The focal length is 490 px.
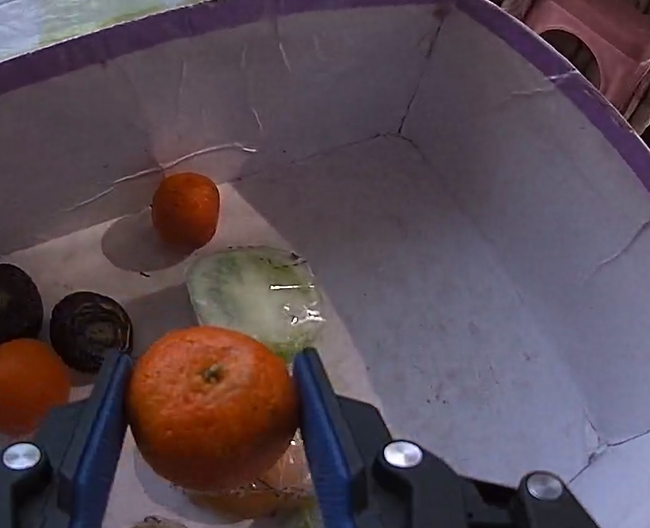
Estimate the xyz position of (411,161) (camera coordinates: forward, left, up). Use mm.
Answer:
(301, -56, 63)

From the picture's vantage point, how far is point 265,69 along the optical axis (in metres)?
0.21

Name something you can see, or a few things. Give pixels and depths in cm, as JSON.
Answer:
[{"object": "orange", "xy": [213, 404], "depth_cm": 9.9}]

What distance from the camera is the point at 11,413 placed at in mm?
162

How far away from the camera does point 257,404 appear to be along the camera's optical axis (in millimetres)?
102

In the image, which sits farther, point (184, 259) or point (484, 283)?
point (484, 283)

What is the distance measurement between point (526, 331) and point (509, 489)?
0.629ft

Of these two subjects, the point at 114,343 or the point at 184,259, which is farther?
the point at 184,259

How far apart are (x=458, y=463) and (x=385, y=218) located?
0.453 ft

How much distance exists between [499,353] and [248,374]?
182 millimetres

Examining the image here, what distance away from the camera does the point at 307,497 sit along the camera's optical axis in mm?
185

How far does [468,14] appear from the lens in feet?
0.73

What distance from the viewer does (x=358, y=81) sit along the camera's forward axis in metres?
0.25

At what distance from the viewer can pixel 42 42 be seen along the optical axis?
156 millimetres

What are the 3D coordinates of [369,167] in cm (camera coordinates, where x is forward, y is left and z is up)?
(29.3, -2.8, 5.8)

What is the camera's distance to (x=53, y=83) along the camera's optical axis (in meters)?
0.16

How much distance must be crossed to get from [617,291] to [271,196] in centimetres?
19.5

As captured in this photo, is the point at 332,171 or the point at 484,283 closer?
the point at 484,283
